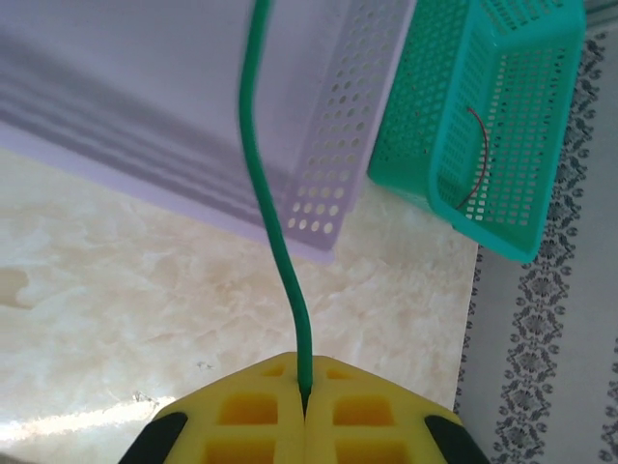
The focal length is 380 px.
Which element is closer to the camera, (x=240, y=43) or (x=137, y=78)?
(x=137, y=78)

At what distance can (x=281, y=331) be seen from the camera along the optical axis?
14.45 inches

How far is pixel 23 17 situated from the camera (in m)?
0.221

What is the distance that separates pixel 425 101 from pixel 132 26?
0.251 m

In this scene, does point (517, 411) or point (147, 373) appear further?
point (517, 411)

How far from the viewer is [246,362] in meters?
0.345

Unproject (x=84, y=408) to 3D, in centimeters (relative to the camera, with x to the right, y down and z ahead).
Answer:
(-15.4, 12.2, 26.5)

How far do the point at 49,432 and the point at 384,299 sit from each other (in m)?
0.345

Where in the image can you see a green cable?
(275, 227)

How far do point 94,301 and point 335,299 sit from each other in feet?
0.764

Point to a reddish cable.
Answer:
[486, 152]

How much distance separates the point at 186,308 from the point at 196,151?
0.125m

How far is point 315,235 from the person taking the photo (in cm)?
30.4

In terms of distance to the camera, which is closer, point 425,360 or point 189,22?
point 189,22

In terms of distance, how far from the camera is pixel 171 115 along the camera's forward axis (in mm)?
280

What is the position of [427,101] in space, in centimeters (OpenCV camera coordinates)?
(11.6, -12.5, 35.2)

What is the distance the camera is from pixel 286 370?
0.081m

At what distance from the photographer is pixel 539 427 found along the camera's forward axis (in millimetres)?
567

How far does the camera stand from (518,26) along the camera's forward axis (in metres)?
0.522
